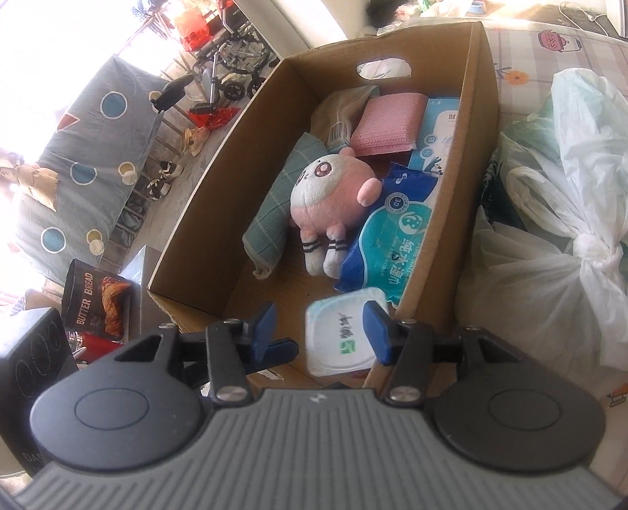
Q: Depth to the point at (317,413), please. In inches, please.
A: 2.0 in
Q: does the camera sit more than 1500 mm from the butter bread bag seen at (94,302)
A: no
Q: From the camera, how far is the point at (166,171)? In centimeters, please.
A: 214.5 cm
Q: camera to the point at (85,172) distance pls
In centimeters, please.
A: 175.3 cm
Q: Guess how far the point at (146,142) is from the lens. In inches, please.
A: 82.8 in
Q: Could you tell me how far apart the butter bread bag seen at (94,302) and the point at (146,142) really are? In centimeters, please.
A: 195.3 cm
